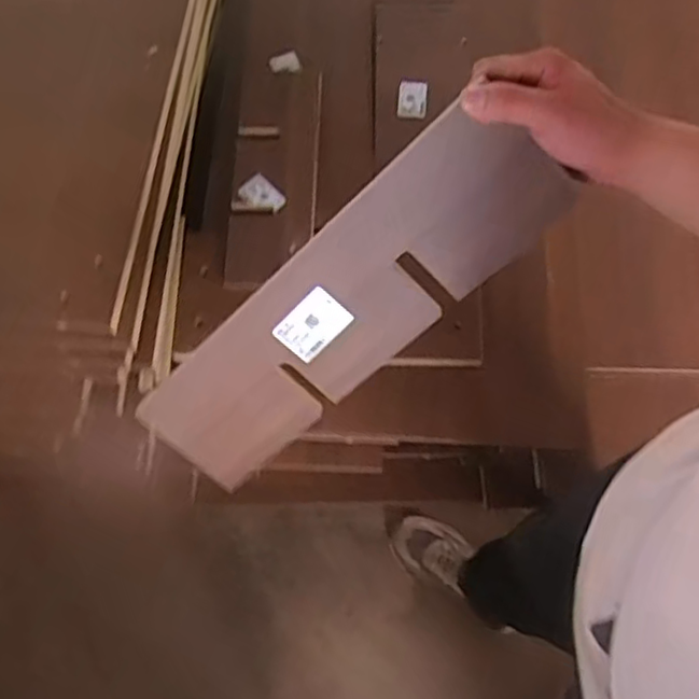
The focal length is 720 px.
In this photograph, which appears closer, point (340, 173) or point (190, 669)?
point (340, 173)

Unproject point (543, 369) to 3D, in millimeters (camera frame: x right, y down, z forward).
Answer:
(267, 28, 993)

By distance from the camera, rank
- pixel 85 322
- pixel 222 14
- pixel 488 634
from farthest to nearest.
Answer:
pixel 488 634, pixel 222 14, pixel 85 322

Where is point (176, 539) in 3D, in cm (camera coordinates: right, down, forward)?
(-33.0, 36.2, 138.0)

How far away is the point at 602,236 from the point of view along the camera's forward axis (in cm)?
94.8

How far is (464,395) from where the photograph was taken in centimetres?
97.4

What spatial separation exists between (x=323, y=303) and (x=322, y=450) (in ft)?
1.334

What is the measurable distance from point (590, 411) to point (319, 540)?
0.710 m

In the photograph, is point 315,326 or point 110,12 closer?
point 315,326

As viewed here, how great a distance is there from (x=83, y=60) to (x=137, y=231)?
29.3 cm

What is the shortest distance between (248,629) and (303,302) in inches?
37.03

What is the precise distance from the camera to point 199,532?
54.94 inches

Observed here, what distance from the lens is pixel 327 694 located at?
1307 mm

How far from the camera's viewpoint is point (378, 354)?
609mm

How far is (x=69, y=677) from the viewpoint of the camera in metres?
1.353

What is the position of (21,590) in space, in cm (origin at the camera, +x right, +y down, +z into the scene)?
(-62.2, 45.7, 137.5)

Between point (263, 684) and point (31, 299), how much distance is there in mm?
843

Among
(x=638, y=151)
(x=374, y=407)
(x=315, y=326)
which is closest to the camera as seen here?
(x=638, y=151)

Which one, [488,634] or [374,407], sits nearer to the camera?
[374,407]

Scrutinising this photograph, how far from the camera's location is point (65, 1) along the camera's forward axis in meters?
1.022

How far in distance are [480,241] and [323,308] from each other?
13.7 centimetres

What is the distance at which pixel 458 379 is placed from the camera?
975mm

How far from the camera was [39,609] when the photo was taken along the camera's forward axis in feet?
4.502
